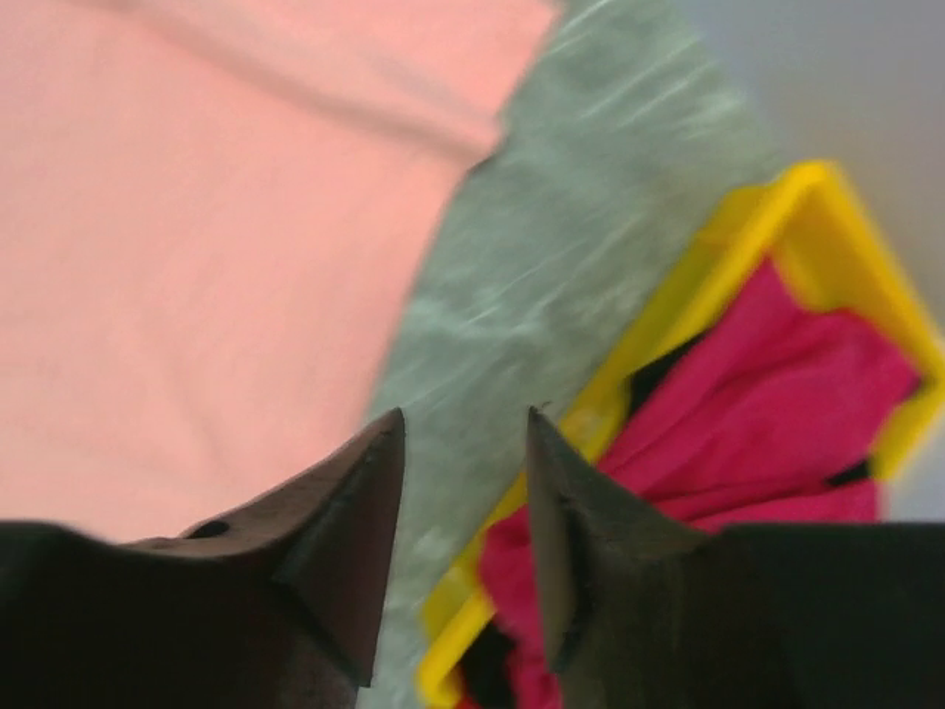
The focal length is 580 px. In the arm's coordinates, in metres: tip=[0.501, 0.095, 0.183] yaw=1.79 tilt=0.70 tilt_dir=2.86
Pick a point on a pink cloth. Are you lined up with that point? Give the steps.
Pink cloth: pixel (231, 173)
Spot straight below the gripper: (356, 304)
Error right in the picture ≈ -0.054 m
Error up in the picture ≈ 0.065 m
Picture right, in the arm's axes = (cos(yaw), sin(yaw)) = (cos(1.79), sin(1.79)) = (-0.217, 0.976)
Picture up, in the arm's axes = (-sin(yaw), cos(yaw)) = (-0.976, -0.217)
Move = error right * picture right + error up * picture up = -0.054 * (-0.217, 0.976) + 0.065 * (-0.976, -0.217) = (-0.052, -0.067) m
Goal = tip + move = (0.501, 0.095) + (-0.052, -0.067) = (0.449, 0.028) m
Length of the move = sqrt((-0.052)^2 + (-0.067)^2) = 0.085 m
Lined up (within 0.02 m)? 0.085 >= 0.02, so no
